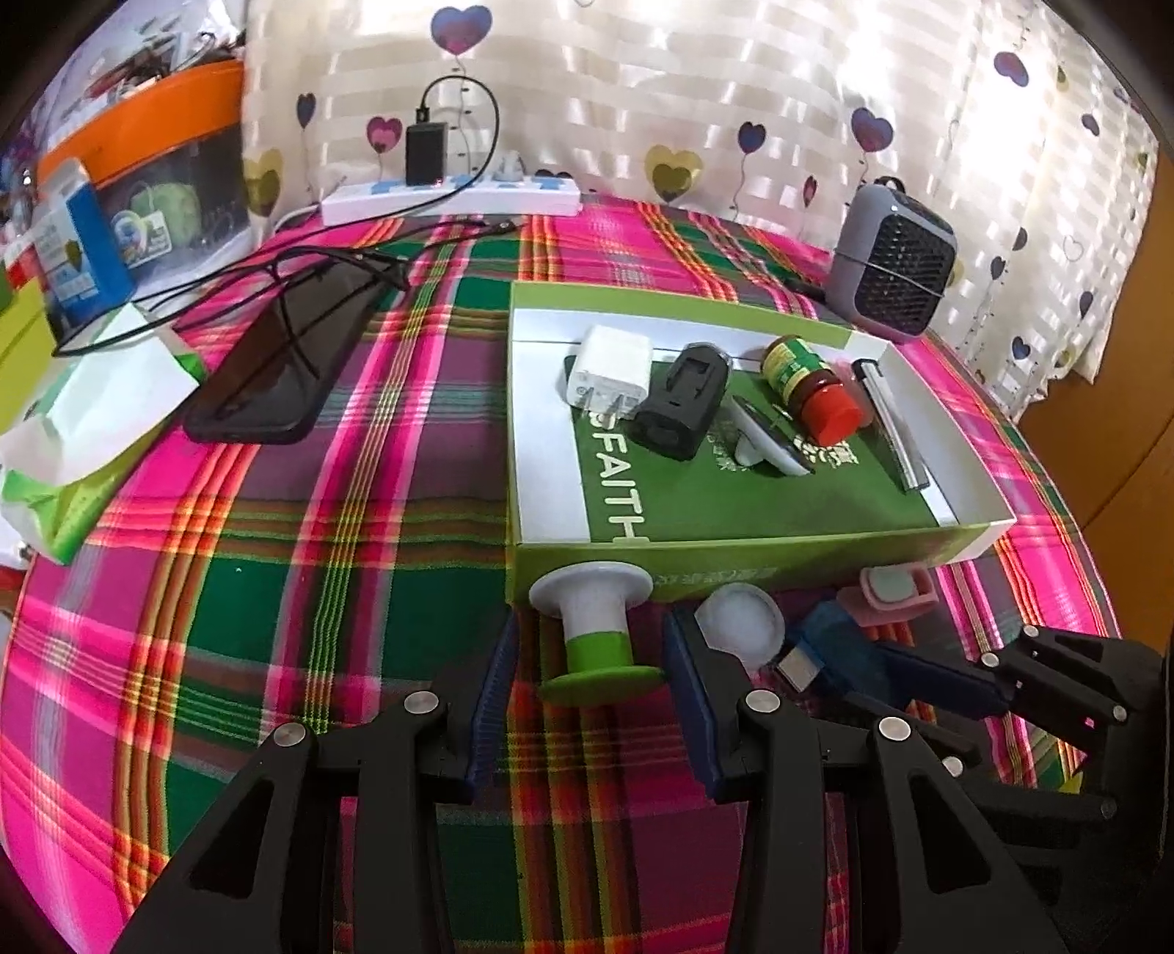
grip width for the white charger plug: 0.033 m
shallower of the white charger plug and the green-and-white spool: the green-and-white spool
